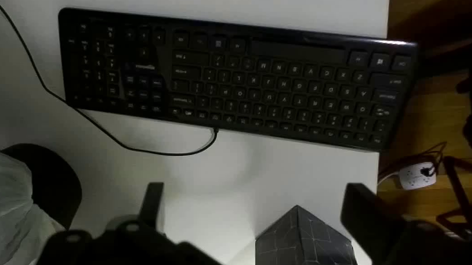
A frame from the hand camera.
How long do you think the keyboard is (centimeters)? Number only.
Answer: 45.4
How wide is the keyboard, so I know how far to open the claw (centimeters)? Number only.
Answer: 13.6
